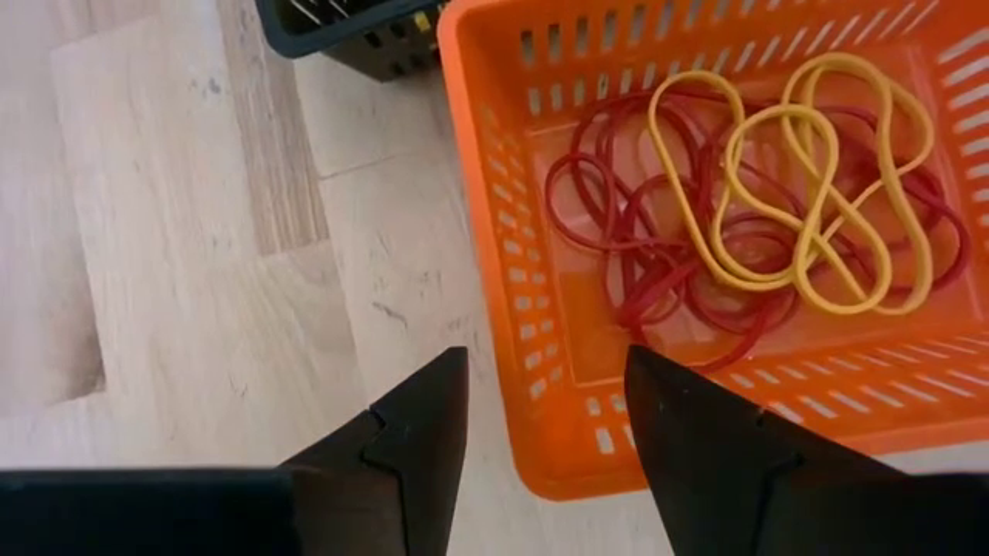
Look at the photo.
sideways alignment to the black basket at <373, 33>: left: 4 centimeters
the orange basket at <873, 377> sideways distance from gripper: right: 8 centimeters
the black basket at <373, 33> forward distance from tips along the approach axis: 4 centimeters
